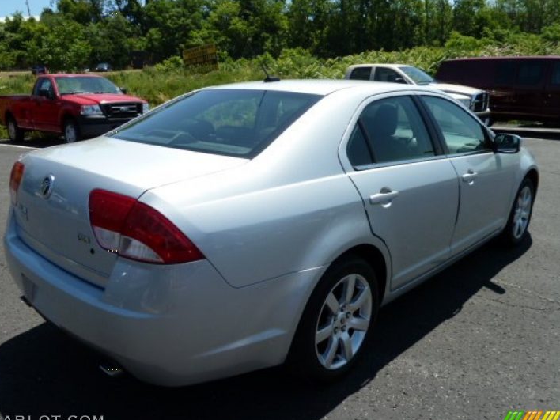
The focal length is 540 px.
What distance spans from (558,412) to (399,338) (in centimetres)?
98

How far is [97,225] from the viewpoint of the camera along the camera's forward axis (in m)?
2.33

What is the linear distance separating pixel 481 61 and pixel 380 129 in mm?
13222

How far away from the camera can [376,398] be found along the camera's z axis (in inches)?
112

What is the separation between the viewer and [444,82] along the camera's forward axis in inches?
601

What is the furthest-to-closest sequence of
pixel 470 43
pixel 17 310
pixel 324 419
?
1. pixel 470 43
2. pixel 17 310
3. pixel 324 419

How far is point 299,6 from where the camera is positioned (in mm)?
65347

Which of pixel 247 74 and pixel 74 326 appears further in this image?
pixel 247 74

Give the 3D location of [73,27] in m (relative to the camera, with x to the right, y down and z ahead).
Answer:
(-15.31, -13.52, 39.67)

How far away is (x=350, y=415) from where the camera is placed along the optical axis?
2.70 meters

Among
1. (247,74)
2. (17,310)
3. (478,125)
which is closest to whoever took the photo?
(17,310)

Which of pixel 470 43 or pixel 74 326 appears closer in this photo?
pixel 74 326

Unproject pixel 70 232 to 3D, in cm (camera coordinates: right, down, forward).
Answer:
(-97, 11, 248)

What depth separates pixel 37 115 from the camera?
13.1 m

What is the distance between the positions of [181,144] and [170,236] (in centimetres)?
96

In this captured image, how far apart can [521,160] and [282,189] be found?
3.13 metres

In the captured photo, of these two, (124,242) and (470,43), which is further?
(470,43)

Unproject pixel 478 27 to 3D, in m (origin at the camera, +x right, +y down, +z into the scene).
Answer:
(18.76, -17.24, 51.56)

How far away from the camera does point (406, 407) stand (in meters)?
2.77

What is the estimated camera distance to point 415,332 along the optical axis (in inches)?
140

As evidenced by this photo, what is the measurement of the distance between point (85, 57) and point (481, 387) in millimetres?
40809

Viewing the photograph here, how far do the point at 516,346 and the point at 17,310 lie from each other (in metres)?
3.31

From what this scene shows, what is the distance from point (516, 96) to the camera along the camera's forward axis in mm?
14570
